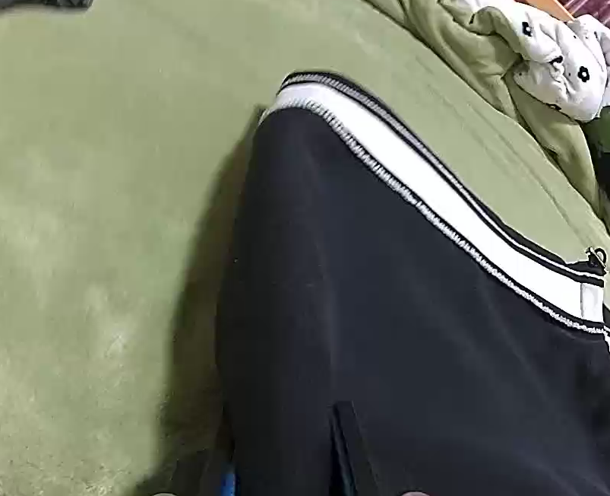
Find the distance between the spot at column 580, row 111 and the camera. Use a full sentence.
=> The spot at column 580, row 111 is at a depth of 697 mm.
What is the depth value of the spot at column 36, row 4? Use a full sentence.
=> Measured from the camera, the spot at column 36, row 4 is 208 mm away.
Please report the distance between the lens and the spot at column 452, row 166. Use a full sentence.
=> The distance from the camera to the spot at column 452, row 166 is 387 mm.
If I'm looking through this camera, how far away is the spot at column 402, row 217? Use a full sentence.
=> The spot at column 402, row 217 is at a depth of 231 mm.
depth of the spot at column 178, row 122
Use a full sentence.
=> The spot at column 178, row 122 is at a depth of 211 mm.
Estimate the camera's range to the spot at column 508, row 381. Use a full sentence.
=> The distance between the camera and the spot at column 508, row 381 comes out to 197 mm.
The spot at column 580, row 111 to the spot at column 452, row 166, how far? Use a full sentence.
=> Between the spot at column 580, row 111 and the spot at column 452, row 166, the distance is 506 mm.
